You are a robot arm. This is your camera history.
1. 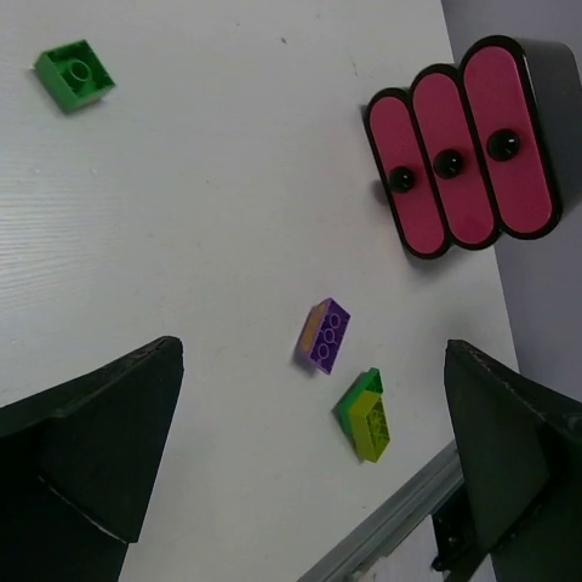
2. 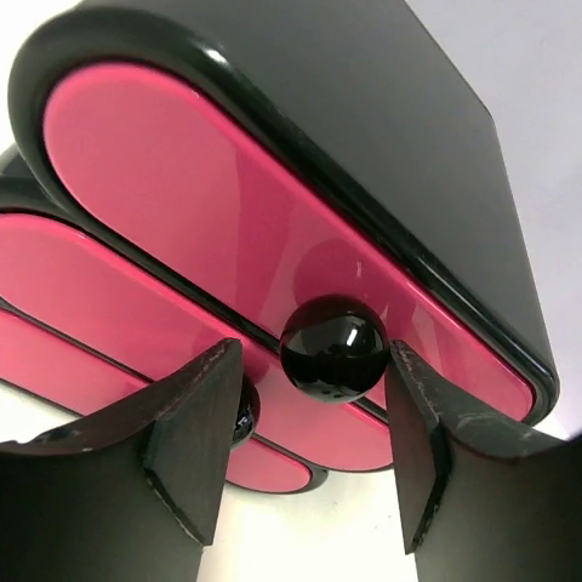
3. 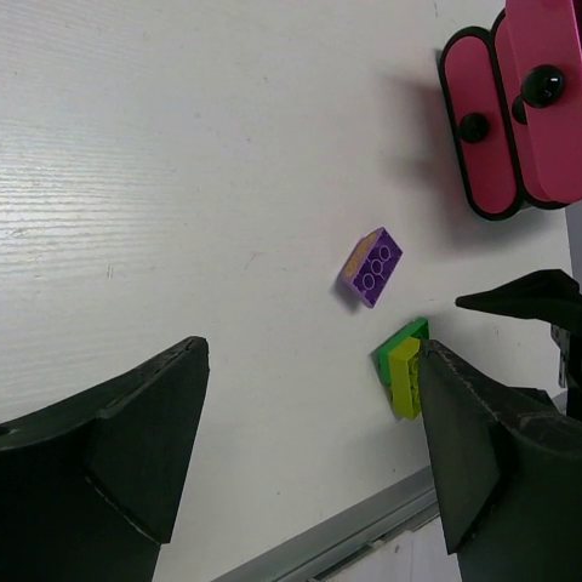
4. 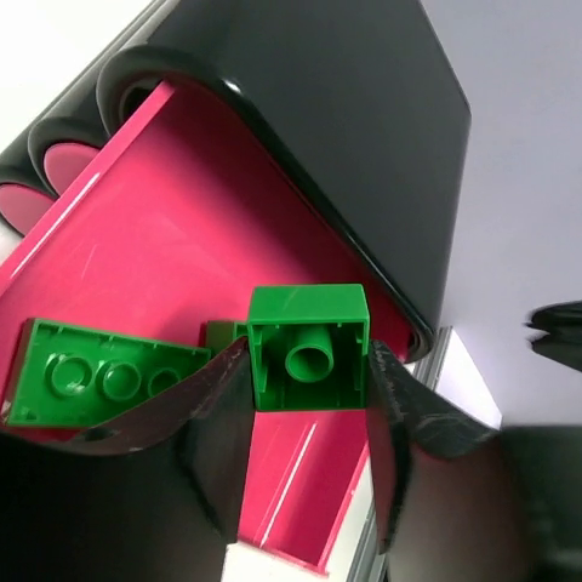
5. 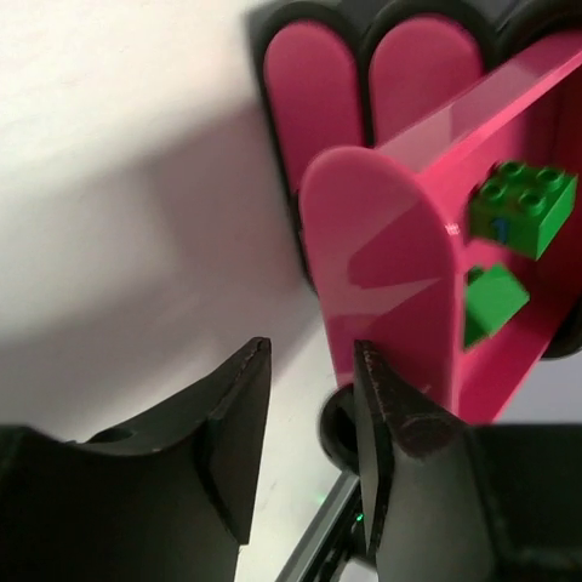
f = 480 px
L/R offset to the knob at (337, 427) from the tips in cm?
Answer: Estimate: 0.9 cm to the right.
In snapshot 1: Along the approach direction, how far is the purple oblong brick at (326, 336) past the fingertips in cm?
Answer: I'd say 16.2 cm.
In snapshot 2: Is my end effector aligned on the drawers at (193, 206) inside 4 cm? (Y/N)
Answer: N
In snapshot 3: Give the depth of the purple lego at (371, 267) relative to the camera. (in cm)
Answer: It's roughly 38.8 cm from the lens.
